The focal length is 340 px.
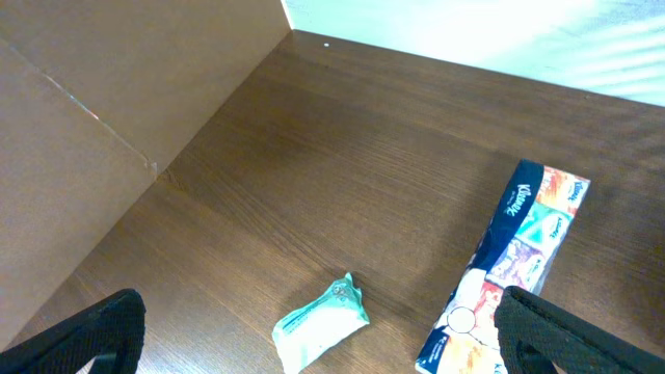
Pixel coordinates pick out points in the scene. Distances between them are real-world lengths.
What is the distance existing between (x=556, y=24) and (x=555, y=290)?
34.2cm

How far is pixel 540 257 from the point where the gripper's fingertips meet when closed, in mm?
323

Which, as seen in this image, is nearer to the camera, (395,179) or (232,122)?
(395,179)

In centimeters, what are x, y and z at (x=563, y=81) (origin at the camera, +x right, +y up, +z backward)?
(34.4, 15.9, -49.9)

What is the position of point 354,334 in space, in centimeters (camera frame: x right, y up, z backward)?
(2.5, -17.2, -39.7)

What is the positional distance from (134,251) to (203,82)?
0.313 m

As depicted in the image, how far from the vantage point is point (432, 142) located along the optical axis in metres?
0.507

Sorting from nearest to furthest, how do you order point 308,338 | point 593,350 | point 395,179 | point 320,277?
point 593,350 < point 308,338 < point 320,277 < point 395,179

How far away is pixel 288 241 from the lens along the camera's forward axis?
480 mm

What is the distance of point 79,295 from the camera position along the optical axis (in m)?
0.519

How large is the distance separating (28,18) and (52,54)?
4.2 cm

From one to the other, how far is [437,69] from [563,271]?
37.2 cm

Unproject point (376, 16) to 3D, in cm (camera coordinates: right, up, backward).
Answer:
(7.7, 30.4, -59.4)

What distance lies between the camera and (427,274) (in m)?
0.411

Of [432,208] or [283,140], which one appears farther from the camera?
[283,140]

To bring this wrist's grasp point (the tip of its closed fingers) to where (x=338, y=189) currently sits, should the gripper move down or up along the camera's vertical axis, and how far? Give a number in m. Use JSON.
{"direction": "up", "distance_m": 0.031}

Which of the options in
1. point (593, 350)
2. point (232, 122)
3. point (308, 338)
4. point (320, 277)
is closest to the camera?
point (593, 350)

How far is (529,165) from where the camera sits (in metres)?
0.394

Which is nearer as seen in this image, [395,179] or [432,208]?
[432,208]

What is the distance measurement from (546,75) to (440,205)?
270mm

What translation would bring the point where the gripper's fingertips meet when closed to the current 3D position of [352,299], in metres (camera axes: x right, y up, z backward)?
(0.023, -0.093, -0.287)

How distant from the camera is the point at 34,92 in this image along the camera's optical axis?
41.2 centimetres

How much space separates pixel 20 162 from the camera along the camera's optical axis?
0.427m

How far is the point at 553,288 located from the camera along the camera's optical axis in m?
0.372

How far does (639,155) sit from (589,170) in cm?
6.3

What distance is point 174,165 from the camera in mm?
614

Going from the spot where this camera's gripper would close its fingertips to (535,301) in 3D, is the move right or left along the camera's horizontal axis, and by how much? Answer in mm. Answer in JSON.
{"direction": "right", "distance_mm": 48}
